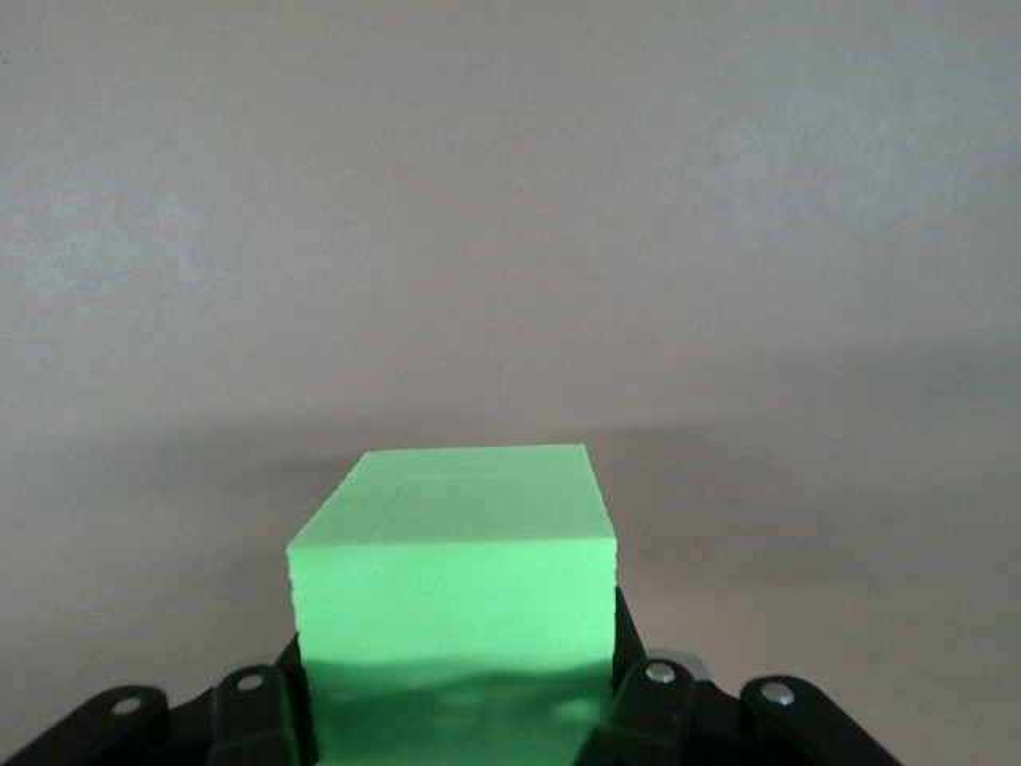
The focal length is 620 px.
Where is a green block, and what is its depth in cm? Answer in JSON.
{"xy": [455, 570], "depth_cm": 11.4}
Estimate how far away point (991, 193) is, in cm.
24.8
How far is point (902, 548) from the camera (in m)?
0.269
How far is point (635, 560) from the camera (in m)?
0.275
